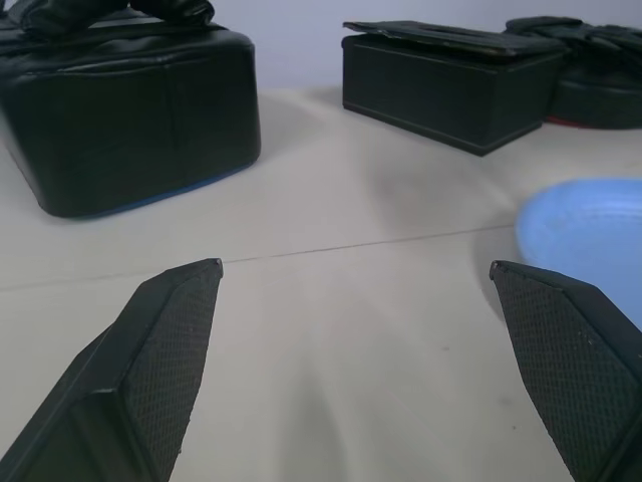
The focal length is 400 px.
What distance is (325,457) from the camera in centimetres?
14.9

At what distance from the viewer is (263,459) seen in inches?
5.83

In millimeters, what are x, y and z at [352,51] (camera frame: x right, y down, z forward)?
(36, -223, 461)

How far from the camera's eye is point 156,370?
65mm

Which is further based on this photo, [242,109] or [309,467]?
[242,109]

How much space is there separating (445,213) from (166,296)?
0.825 feet

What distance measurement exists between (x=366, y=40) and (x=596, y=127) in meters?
0.27

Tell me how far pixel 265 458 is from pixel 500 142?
0.36m

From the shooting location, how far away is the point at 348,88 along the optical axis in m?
0.49

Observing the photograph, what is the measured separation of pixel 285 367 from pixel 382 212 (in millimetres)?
152

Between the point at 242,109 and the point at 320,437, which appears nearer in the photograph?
the point at 320,437

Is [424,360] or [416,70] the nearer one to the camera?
[424,360]

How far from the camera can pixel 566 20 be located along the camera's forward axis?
0.50 metres

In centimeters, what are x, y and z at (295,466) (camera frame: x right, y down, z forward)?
(-1.0, 8.3, 14.6)

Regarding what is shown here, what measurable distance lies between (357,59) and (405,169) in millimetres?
178

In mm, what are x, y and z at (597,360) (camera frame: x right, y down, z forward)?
(45, 19, 63)

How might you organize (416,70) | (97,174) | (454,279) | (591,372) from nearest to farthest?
(591,372) < (454,279) < (97,174) < (416,70)

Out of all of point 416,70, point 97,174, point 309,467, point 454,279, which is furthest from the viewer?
point 416,70

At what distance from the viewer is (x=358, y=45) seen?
1.477 feet

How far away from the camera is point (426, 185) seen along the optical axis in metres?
0.33

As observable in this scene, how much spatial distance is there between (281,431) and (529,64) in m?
0.38

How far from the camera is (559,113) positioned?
438 millimetres

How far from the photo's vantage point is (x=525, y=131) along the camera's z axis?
0.41 metres
